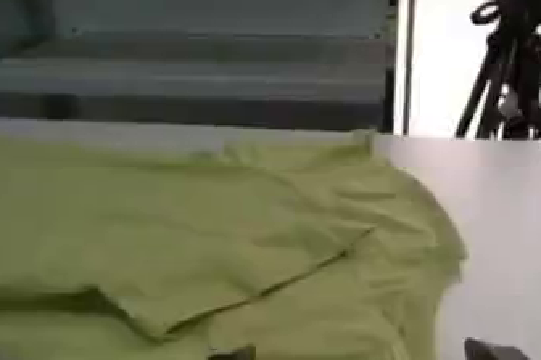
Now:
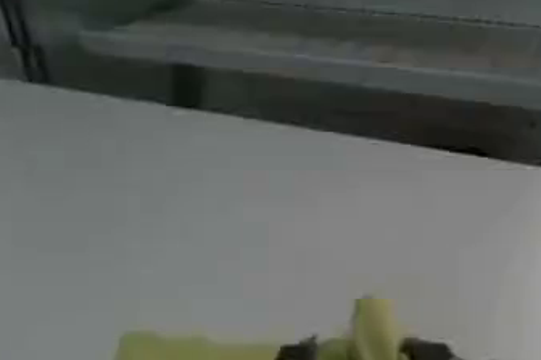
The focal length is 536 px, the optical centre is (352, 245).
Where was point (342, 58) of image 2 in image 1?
[200, 76]
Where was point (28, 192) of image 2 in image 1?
out of view
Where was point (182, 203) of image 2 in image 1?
[77, 176]
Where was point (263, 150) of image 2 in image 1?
[133, 140]
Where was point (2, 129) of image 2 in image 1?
out of view
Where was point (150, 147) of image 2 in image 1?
[45, 147]
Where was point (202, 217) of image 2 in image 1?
[92, 182]
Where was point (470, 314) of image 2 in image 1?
[268, 207]
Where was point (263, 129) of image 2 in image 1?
[132, 127]
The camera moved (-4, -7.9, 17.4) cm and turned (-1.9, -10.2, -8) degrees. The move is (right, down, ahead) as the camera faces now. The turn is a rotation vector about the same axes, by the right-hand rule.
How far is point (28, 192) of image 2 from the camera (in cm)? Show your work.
Match in image 1: out of view, so can't triangulate
Depth by eye: about 34.4 cm
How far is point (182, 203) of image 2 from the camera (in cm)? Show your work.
Match in image 1: (77, 176)
Lens distortion: small
Without the rotation = (77, 176) rotated by (1.9, 10.2, 8) degrees = (199, 134)
Disparity in y = 134 - 203 = -69 px
Pixels from centre = 134 - 245 = -111 px
Depth = (focal length * move down - pixels from centre * move ahead) / disparity = (536 * (-7.9) - (-111) * 17.4) / (-69) = (-4234.4 - (-1931.4)) / (-69) = -2303 / (-69) = 33.4 cm
